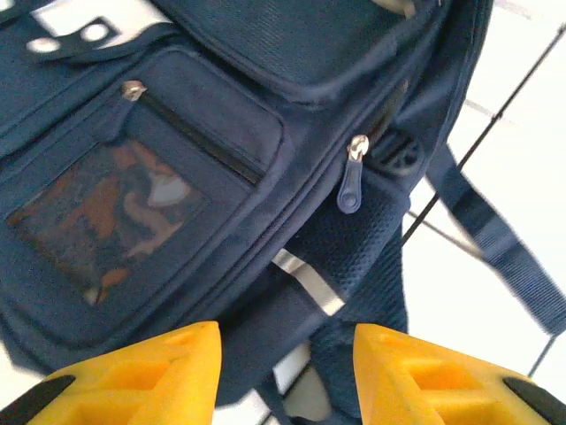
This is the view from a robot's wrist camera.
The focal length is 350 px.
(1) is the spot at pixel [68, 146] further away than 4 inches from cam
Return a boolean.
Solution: True
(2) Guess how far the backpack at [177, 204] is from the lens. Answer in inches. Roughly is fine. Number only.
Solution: 7
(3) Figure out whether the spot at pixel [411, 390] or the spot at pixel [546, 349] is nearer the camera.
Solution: spot at pixel [411, 390]
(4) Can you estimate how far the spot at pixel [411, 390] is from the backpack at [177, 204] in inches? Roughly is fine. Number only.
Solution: 6
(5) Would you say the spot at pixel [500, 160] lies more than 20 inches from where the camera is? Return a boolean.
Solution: False
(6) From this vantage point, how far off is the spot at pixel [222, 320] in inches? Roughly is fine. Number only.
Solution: 7
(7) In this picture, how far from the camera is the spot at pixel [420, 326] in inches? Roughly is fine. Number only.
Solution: 8
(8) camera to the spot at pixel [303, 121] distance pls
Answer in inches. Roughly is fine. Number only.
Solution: 8
